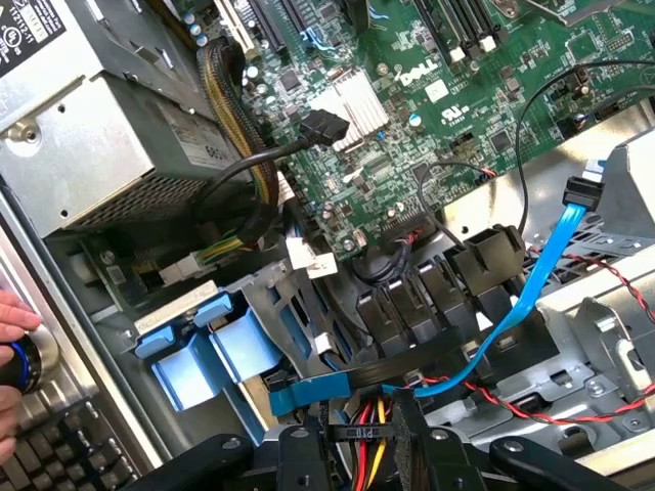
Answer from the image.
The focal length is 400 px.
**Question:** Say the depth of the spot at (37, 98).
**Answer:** 16.5 cm

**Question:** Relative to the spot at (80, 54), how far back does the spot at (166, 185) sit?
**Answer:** 3.4 cm

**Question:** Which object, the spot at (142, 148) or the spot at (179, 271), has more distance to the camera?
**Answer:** the spot at (179, 271)

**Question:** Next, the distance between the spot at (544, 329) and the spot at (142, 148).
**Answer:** 21.9 cm

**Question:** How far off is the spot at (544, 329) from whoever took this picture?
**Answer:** 21.8 cm

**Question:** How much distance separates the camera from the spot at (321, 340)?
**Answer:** 23.5 cm

